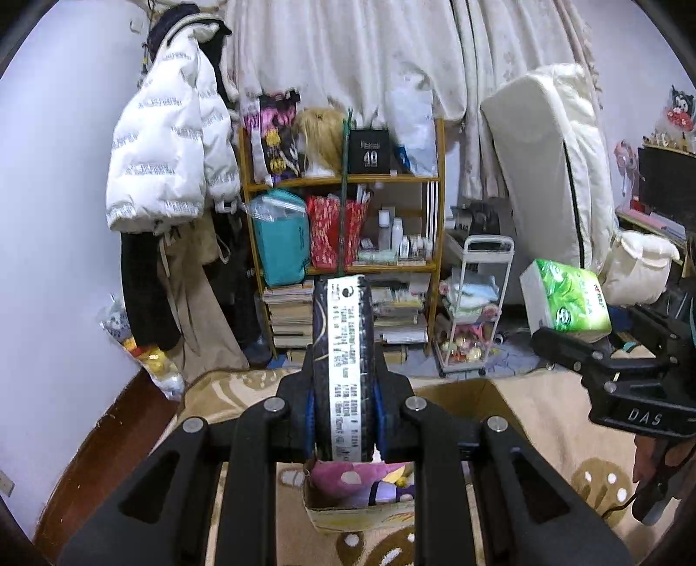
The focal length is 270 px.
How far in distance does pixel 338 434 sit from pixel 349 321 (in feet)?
0.128

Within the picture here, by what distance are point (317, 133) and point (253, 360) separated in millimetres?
983

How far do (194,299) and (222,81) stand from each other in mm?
866

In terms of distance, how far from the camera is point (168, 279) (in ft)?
2.577

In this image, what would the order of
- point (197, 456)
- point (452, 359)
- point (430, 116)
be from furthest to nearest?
point (452, 359), point (430, 116), point (197, 456)

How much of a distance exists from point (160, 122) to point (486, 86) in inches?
46.69

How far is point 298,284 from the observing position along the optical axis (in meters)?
0.991

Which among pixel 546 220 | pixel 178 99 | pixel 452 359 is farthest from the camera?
pixel 452 359

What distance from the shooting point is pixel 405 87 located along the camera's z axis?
0.756 m

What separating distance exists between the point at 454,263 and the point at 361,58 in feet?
2.979

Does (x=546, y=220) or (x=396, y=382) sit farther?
(x=546, y=220)

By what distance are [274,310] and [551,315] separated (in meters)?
0.978

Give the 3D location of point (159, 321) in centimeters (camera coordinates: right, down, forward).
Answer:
(-65.2, 13.5, 77.6)

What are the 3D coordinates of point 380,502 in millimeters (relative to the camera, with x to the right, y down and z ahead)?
(37, 221, 202)

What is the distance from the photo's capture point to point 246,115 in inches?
28.67

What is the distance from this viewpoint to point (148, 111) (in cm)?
45.2

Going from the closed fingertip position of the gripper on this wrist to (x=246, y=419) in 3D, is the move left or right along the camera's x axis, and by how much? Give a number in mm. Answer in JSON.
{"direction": "left", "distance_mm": 28}

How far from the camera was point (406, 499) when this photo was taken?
0.198 meters

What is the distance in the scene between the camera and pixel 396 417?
7.2 cm

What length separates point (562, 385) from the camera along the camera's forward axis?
0.385m

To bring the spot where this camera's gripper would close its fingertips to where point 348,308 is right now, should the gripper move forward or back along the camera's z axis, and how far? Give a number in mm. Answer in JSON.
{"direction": "back", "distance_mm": 39}

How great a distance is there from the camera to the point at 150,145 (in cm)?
46.6

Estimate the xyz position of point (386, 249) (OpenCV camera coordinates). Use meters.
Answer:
(0.162, -0.132, 1.033)

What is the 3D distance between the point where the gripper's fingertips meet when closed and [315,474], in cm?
17.5

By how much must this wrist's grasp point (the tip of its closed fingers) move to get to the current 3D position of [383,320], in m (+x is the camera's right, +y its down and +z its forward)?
(0.160, 0.116, 0.968)

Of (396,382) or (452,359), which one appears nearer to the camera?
(396,382)
